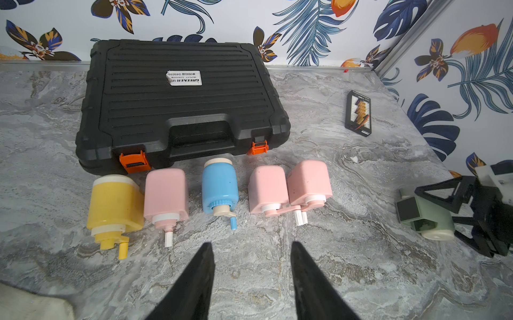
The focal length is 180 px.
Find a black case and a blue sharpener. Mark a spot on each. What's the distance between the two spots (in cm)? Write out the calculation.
Black case: pixel (177, 105), depth ≈ 32.7 cm
Blue sharpener: pixel (220, 189), depth ≈ 26.6 cm
Gap in the image plane ≈ 15.8 cm
Depth gap = 32.7 - 26.6 = 6.1 cm
Distance = sqrt(gap in the image plane^2 + depth gap^2) = sqrt(15.8^2 + 6.1^2) = 16.9 cm
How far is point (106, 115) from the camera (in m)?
0.289
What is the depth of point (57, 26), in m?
0.384
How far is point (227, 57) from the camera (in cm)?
42.3
